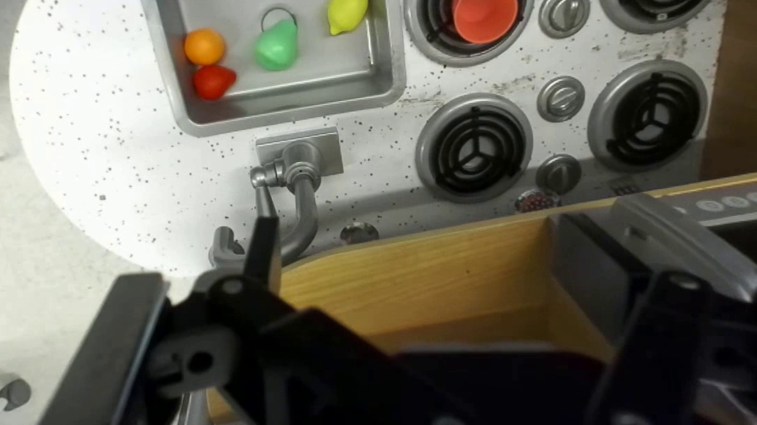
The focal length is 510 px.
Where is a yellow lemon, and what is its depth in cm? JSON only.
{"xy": [347, 8], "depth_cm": 53.3}
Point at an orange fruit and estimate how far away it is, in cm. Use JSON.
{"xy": [204, 46], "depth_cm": 53.9}
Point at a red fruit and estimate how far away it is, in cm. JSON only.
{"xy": [213, 82], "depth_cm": 54.8}
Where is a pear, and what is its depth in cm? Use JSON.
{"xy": [277, 48], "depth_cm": 53.5}
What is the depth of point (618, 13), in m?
0.519
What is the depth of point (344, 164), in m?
0.564
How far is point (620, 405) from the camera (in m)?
0.072
